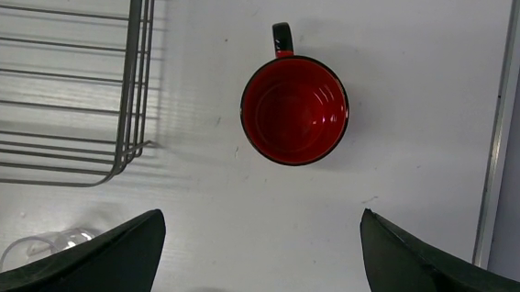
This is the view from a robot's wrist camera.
<question>Does the TCP fall short of the red mug after 10 centimetres along its heading? True or false?</question>
<answer>True.</answer>
<question>how far is the dish rack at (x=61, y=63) in front of gripper along the direction its pointing</question>
<answer>~24.2 centimetres.</answer>
<question>Is the dish rack found on the right side of the jaws from the camera's view? True or false?</question>
<answer>False.</answer>
